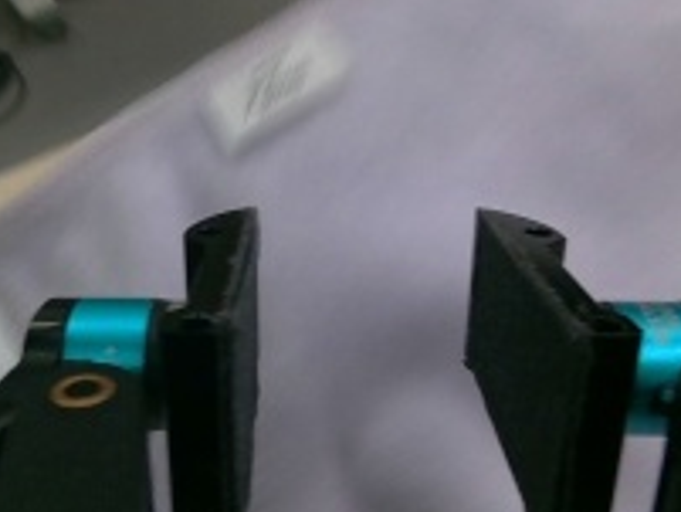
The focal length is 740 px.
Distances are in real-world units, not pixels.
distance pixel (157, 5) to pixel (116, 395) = 5 feet
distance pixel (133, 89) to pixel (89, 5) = 1 foot
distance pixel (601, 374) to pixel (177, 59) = 5 feet
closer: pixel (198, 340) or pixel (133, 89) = Pixel (198, 340)
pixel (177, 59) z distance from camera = 5 feet
